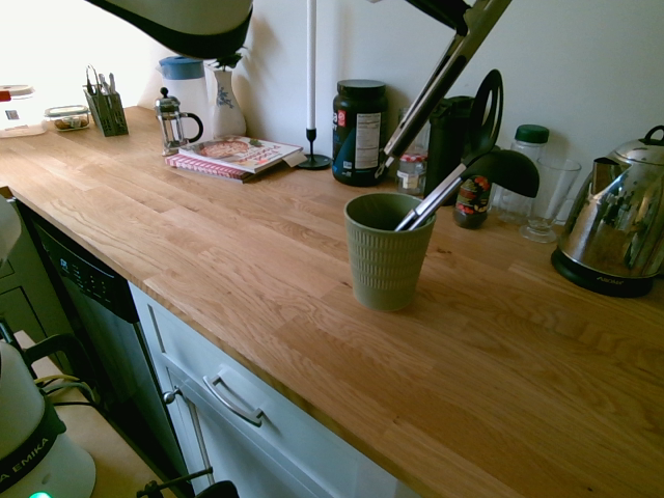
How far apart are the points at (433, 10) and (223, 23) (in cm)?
23.3
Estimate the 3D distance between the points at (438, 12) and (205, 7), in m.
0.250
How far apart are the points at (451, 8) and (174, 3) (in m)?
0.286
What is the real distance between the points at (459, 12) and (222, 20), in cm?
26.0
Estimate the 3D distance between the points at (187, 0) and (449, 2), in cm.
27.3
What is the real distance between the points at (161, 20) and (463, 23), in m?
0.315
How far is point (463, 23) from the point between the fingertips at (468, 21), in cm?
1.4
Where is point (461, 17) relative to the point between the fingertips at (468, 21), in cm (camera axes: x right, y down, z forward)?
-1.2, 0.2, -1.2
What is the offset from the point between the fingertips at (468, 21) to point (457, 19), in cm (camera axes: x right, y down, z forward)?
-1.7, 0.5, -1.3
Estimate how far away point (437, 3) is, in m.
0.430
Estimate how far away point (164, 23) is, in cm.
33.3
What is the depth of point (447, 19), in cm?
44.3
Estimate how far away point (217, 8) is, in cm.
33.2
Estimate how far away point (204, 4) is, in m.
0.326
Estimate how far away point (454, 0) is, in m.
0.434
